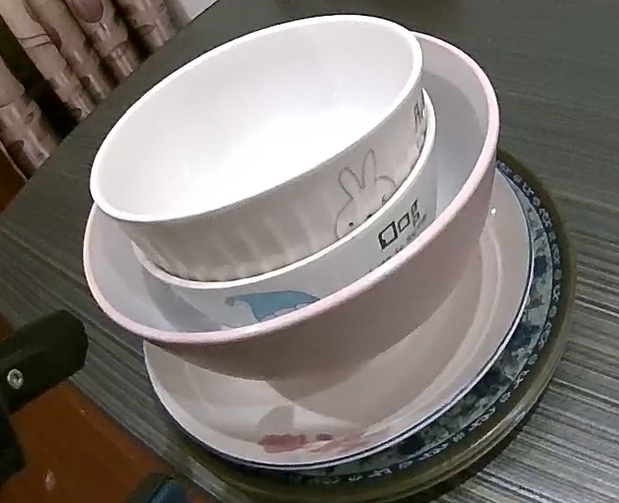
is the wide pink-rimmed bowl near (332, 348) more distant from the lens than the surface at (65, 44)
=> No.
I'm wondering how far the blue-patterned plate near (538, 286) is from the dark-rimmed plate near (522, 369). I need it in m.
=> Around 0.035 metres.
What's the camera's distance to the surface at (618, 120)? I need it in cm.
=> I'd estimate 27.1 centimetres.
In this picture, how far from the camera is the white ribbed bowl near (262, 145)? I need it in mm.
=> I'd say 181 millimetres.
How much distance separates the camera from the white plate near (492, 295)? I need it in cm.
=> Its depth is about 19.9 centimetres.
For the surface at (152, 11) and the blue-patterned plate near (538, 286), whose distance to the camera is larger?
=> That would be the surface at (152, 11).
